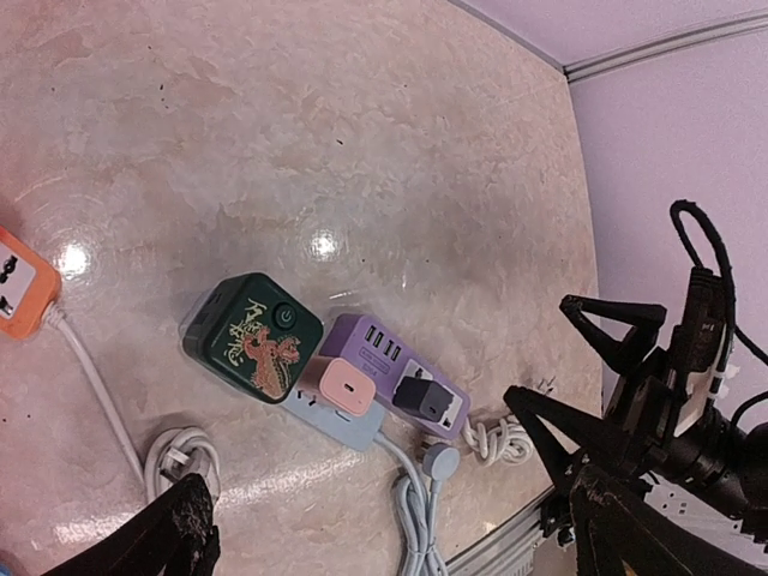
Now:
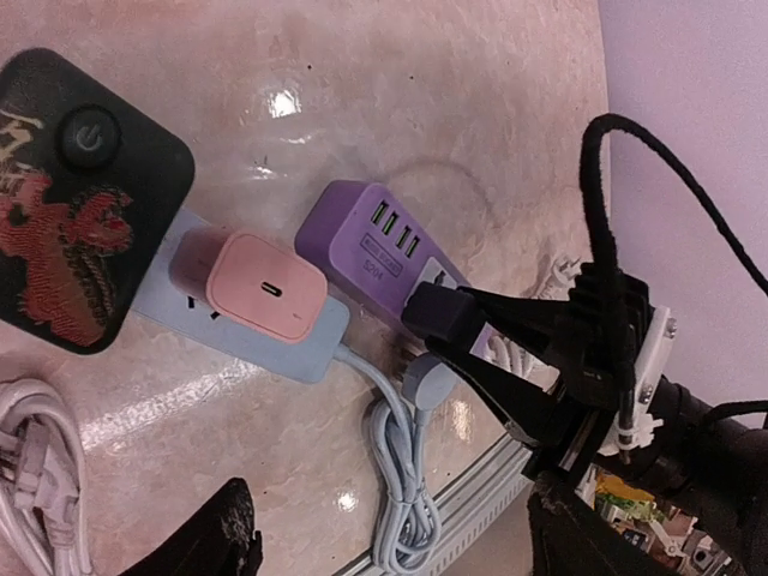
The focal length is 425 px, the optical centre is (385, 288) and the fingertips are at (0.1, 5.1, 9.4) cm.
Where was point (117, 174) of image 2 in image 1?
[294, 331]
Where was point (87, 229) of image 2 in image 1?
[282, 352]
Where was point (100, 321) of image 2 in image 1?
[282, 389]
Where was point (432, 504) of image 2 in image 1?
[442, 563]
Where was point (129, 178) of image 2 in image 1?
[299, 333]
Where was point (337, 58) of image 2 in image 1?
[380, 253]
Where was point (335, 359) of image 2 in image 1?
[374, 441]
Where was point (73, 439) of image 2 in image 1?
[217, 462]
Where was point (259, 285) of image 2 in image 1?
[343, 385]
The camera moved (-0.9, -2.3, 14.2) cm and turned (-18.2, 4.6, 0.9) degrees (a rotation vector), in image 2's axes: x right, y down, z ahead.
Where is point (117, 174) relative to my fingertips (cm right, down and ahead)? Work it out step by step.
In image 1: (294, 331)
Lens distortion: too large to triangulate
Depth ≈ 7.7 cm
Right of the camera ≈ -5.8 cm
Down from the camera ≈ -2.5 cm
Offset = (right, down, depth) - fingertips = (-5.8, -2.5, 7.7) - (0.1, 5.1, 9.4) = (-5.9, -7.6, -1.7) cm
Between the fingers? no
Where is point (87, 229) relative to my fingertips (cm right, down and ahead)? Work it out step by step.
In image 1: (282, 352)
Lens distortion: too large to triangulate
Depth ≈ 7.5 cm
Right of the camera ≈ -6.4 cm
Down from the camera ≈ -1.3 cm
Offset = (right, down, depth) - fingertips = (-6.4, -1.3, 7.5) - (0.1, 5.1, 9.4) = (-6.5, -6.4, -1.9) cm
Between the fingers? no
